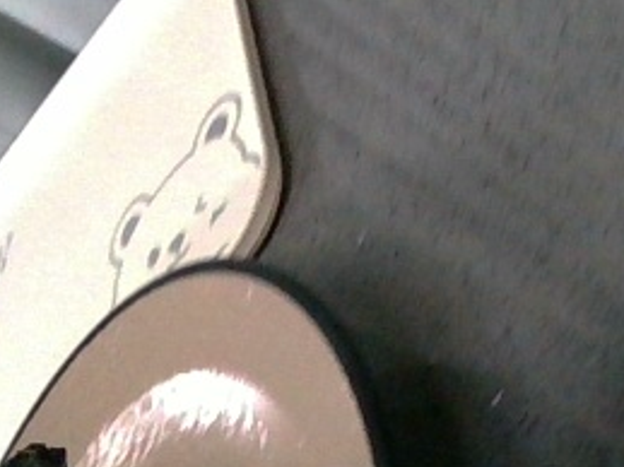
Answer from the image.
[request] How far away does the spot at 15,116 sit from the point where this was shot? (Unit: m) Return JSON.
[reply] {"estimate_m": 0.654}
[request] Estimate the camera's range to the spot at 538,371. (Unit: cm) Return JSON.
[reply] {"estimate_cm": 22.7}
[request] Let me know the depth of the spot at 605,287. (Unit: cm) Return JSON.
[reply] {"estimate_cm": 22.1}
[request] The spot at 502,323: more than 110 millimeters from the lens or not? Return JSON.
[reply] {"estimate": true}
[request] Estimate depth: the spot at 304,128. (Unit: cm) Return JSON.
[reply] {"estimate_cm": 35.7}
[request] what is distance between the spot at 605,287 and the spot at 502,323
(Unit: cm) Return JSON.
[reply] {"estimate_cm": 3.1}
